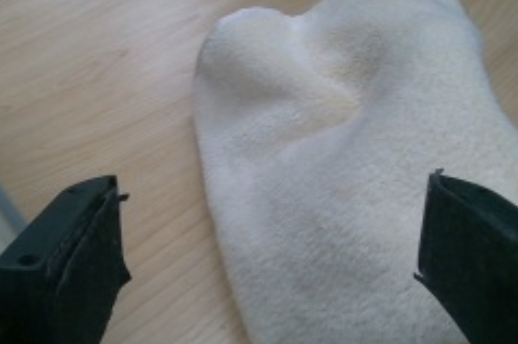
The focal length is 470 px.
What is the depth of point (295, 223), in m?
0.21
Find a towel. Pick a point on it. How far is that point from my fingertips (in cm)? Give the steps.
Where the fingertips would meet: pixel (263, 210), depth ≈ 11.4 cm
Towel: pixel (369, 189), depth ≈ 19.9 cm
Forward = object depth − fingertip depth = 19.9 − 11.4 = 8.5 cm
Right of the fingertips ≈ 5.2 cm
Down from the fingertips ≈ -0.3 cm
Total distance = √(forward² + right² + down²) = √(8.5² + 5.2² + (-0.3)²) = 10.0 cm
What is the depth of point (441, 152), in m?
0.20
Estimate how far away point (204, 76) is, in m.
0.29
